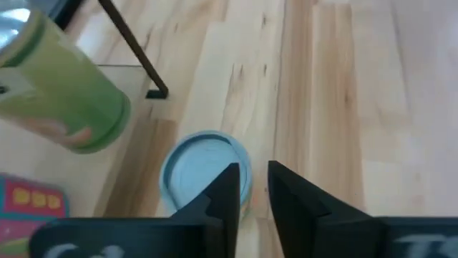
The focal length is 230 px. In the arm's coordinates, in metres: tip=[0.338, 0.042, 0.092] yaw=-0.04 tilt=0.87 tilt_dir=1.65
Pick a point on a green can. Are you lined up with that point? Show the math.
Green can: at (62, 100)
Where the gripper would land if lowered straight down: (260, 210)
Gap right in the image ≈ -0.114 m
Gap up in the image ≈ 0.049 m
Image right, in the arm's axes = (cos(yaw), sin(yaw)) = (cos(-0.04), sin(-0.04)) = (0.999, -0.040)
Image up, in the arm's axes = (-sin(yaw), cos(yaw)) = (0.040, 0.999)
Move = gap right · image right + gap up · image up = -0.114 · (0.999, -0.040) + 0.049 · (0.040, 0.999) = (-0.112, 0.054) m
Goal = tip + move = (0.338, 0.042) + (-0.112, 0.054) = (0.226, 0.096) m
Length of the move = √((-0.112)² + 0.054²) = 0.124 m
Lined up (within 0.02 m)? 0.124 ≥ 0.02, so no
